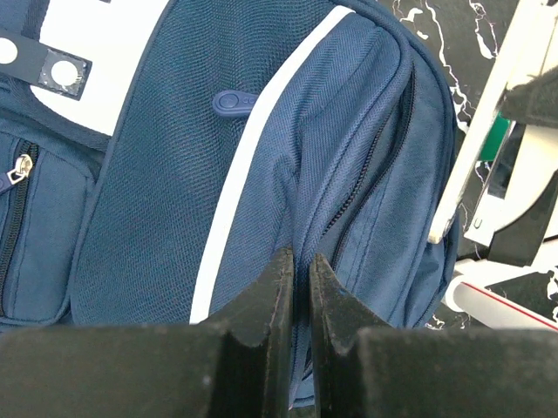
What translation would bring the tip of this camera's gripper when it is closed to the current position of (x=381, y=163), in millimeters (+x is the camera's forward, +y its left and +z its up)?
(10, -35, 39)

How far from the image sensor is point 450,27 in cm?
34.2

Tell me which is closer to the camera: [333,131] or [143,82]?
[333,131]

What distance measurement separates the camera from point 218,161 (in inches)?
6.42

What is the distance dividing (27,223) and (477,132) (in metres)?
0.265

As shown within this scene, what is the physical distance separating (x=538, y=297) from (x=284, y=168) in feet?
1.244

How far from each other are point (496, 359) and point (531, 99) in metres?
0.191

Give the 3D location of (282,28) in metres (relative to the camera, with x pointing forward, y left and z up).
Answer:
(0.167, -0.002, 0.080)

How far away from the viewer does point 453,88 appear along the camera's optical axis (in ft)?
1.143

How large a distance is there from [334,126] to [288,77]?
30 millimetres

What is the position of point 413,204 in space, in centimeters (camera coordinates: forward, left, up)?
(17.4, -6.4, 0.2)

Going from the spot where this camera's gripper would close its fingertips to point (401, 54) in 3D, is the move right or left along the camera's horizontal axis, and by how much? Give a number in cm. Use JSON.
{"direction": "right", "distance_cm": 4.3}

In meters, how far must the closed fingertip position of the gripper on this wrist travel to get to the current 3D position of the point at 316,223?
0.022

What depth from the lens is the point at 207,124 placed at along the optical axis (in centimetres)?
16.5

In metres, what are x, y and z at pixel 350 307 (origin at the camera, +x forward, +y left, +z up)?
(0.086, -0.017, -0.023)

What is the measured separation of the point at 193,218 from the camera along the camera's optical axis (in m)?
0.164

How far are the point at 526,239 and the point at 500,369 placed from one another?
0.692ft

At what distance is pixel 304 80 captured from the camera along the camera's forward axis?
0.153m

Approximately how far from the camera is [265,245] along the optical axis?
14.6 centimetres

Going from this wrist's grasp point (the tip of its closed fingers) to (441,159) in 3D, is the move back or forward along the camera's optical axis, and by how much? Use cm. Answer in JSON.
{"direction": "forward", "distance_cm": 3.3}

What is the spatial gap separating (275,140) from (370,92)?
0.138 feet

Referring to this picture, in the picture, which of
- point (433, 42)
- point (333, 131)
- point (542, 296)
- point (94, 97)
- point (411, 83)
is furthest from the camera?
point (542, 296)

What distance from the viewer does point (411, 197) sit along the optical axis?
0.173m

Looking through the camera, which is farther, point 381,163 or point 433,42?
point 433,42

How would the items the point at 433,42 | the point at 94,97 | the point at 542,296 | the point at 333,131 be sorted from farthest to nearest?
the point at 542,296, the point at 433,42, the point at 94,97, the point at 333,131

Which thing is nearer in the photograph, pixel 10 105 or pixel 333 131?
pixel 333 131

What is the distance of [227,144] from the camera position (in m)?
0.162
